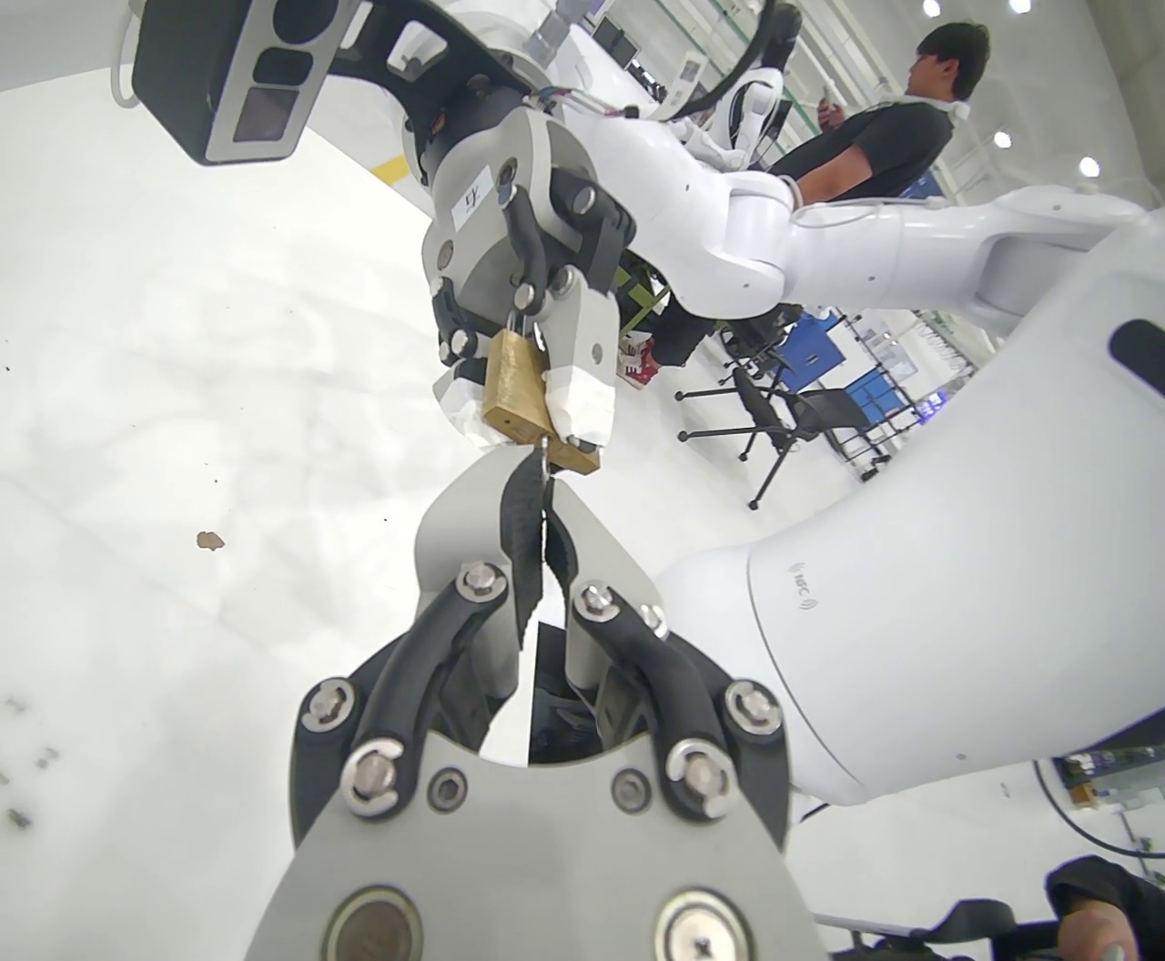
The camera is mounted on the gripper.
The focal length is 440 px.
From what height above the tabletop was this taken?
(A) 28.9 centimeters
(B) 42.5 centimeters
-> A
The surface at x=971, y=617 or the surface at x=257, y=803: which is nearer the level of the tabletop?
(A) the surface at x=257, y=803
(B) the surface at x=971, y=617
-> A
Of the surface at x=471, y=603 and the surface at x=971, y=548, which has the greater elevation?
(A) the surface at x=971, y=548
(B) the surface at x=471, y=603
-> A
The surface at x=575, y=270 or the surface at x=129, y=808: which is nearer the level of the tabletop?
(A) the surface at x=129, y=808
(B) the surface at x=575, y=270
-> A
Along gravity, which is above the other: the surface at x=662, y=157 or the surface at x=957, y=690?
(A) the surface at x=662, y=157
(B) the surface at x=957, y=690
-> A
